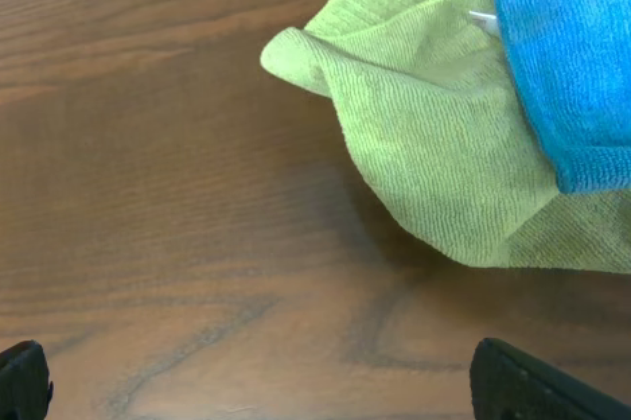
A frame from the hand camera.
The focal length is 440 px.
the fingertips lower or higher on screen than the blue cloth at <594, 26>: Lower
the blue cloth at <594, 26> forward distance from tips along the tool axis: 14.1 centimeters
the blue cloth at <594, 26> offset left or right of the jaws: Right: 15.3 centimeters
